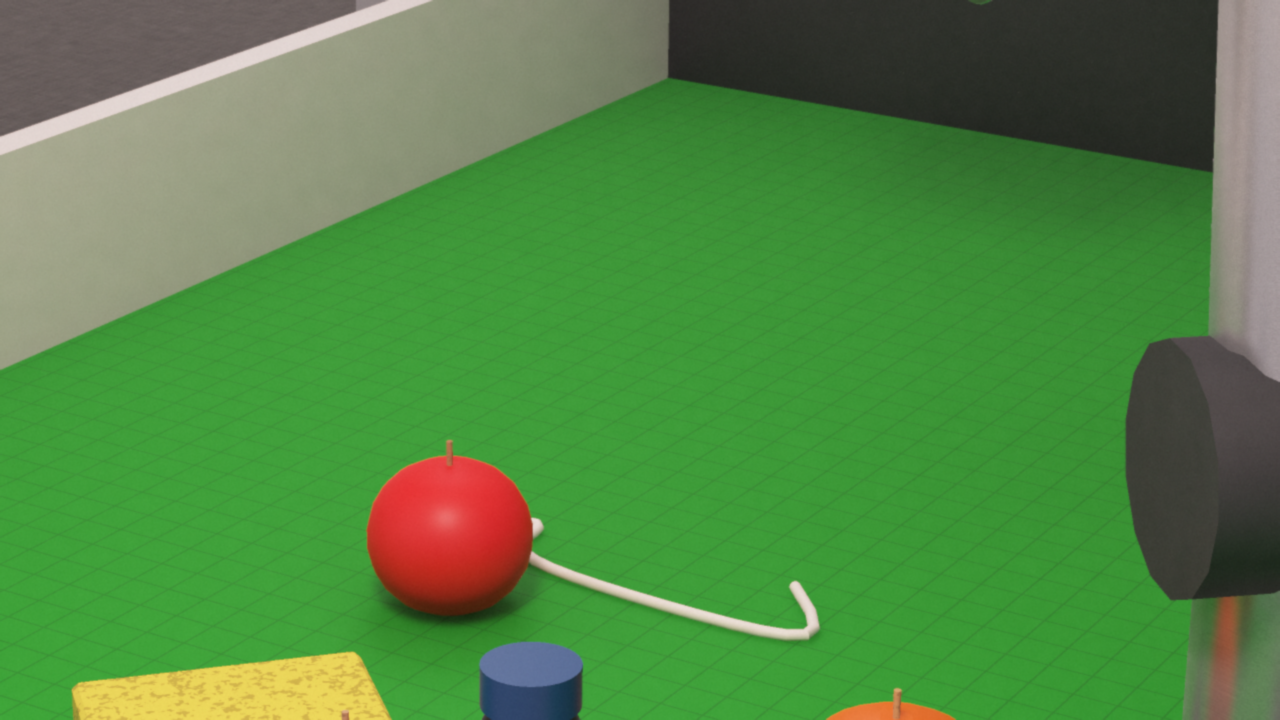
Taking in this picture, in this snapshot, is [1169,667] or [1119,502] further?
[1119,502]

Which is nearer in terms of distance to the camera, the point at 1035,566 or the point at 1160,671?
the point at 1160,671

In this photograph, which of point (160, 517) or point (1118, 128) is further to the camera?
point (1118, 128)

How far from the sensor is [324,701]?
3.796ft

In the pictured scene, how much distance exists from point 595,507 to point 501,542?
13.9 cm

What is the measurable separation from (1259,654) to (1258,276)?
127 mm

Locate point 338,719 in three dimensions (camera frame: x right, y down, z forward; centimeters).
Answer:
(-10.6, 12.6, 114.4)

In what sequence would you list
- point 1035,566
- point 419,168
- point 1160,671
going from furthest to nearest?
point 419,168 > point 1035,566 > point 1160,671

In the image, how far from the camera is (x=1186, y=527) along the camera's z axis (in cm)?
105.2

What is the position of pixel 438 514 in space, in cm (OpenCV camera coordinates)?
(-8.0, 6.1, 128.8)

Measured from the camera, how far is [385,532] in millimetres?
1297

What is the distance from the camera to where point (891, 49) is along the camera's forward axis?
200.2cm

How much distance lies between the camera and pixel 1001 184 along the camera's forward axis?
1.887 m

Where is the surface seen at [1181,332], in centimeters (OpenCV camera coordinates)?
(27.5, -1.4, 165.4)

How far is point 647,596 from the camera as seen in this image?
52.40 inches

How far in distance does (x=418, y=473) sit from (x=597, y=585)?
94 mm

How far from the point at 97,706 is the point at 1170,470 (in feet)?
1.263

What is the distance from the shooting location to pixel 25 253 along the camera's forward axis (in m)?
1.577

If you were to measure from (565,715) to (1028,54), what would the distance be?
1.087 metres

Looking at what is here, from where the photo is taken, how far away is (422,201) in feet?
6.036

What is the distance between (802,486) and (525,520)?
188 millimetres

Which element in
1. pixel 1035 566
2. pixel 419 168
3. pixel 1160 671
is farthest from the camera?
pixel 419 168

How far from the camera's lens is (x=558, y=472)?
1466mm
